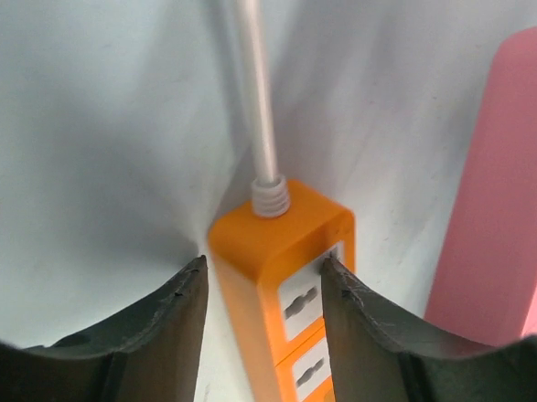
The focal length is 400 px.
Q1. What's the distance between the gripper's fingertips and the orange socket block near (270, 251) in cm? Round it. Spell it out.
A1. Two centimetres.

